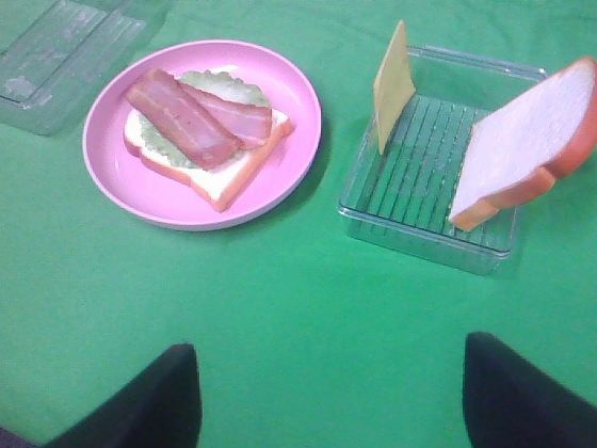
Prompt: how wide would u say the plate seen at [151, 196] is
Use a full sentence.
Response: The true width of the plate seen at [151, 196] is 203 mm.

